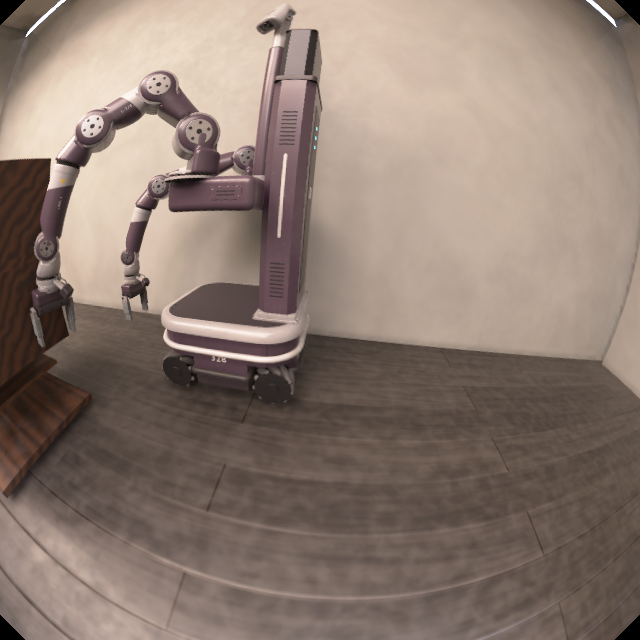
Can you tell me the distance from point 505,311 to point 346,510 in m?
1.157

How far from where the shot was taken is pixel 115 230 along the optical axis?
1034mm

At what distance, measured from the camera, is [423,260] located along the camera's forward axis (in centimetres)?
102.2

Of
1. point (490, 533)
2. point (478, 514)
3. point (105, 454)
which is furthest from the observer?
point (105, 454)

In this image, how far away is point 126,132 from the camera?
821 millimetres

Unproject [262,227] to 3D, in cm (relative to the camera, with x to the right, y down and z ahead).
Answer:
(-14.5, -23.4, 62.5)

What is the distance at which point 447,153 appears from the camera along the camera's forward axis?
0.830 meters

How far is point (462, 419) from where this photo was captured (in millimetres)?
724

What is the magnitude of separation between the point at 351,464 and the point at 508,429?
56.2cm

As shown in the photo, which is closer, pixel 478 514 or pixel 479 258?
pixel 478 514

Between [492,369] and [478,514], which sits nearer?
[478,514]

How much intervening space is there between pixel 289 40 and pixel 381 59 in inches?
21.89

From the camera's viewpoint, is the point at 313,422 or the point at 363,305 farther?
the point at 363,305

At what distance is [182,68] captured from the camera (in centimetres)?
69.6

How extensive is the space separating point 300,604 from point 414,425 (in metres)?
0.574

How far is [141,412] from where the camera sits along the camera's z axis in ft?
2.010

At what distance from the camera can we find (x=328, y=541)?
0.381 m

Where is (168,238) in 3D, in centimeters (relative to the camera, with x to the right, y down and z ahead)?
(-71.0, -38.2, 104.7)

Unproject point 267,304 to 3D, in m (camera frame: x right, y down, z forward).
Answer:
(-0.140, -0.041, 0.691)

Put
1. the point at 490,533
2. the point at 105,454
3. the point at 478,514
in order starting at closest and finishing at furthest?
the point at 490,533 < the point at 478,514 < the point at 105,454

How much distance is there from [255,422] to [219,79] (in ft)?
4.451

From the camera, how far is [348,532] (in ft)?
1.316

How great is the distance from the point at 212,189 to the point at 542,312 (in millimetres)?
1561
